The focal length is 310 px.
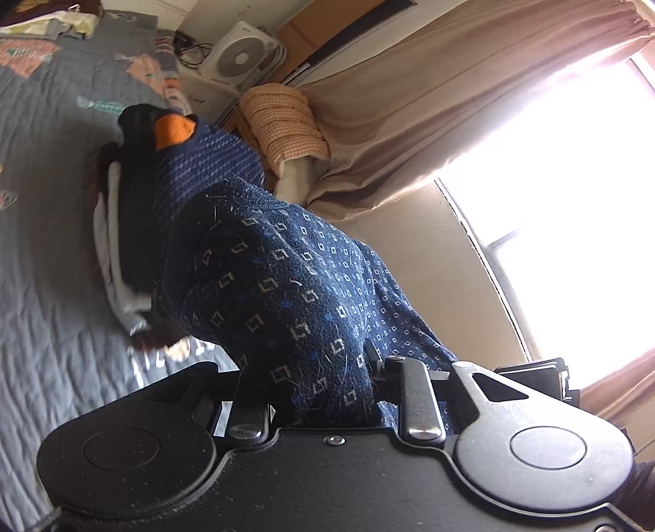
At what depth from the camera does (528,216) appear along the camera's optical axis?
0.97 metres

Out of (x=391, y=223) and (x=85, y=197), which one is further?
(x=391, y=223)

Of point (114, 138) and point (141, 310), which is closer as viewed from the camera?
point (141, 310)

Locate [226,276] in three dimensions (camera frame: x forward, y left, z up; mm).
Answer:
(78, 28, -1)

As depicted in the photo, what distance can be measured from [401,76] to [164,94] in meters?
0.89

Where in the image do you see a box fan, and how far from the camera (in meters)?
(242, 53), 1.056 meters

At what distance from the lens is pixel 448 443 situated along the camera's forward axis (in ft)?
0.20

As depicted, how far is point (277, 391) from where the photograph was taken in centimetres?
7.6

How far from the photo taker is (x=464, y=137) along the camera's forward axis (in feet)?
3.12

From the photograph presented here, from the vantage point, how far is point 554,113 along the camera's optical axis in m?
0.84

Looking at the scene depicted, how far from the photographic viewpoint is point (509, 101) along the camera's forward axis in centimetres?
85.4

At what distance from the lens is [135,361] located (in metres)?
0.41

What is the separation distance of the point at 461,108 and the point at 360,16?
0.74 meters

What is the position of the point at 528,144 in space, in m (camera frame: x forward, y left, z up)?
(0.920, -0.738, 0.484)

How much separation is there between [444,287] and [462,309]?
0.372 ft

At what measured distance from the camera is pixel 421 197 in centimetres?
112.9

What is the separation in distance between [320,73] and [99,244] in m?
1.23

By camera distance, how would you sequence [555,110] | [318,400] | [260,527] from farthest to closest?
[555,110] > [318,400] > [260,527]

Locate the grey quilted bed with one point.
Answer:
[49,287]
